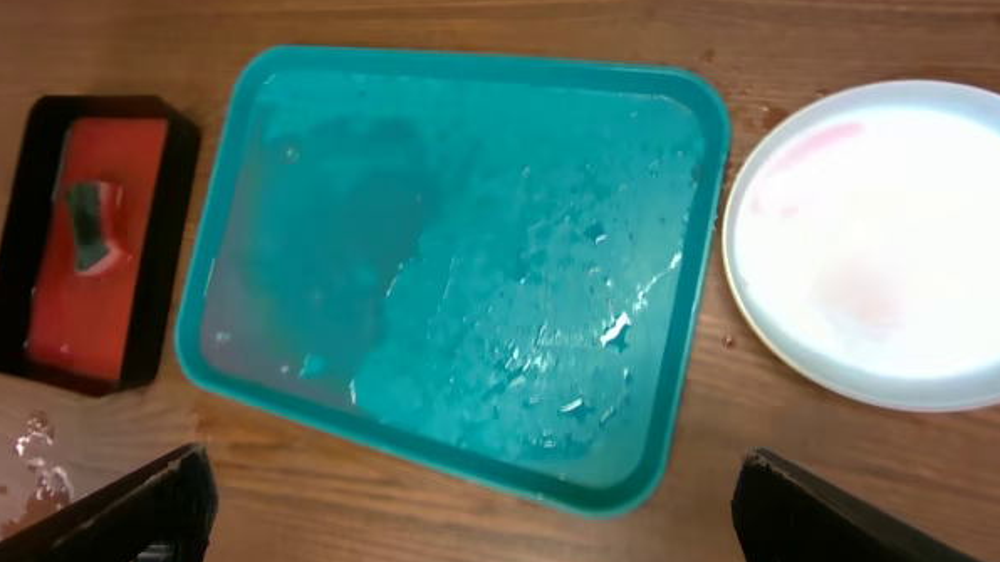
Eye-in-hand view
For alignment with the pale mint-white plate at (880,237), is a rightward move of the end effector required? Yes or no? yes
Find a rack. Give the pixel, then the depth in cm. not in frame
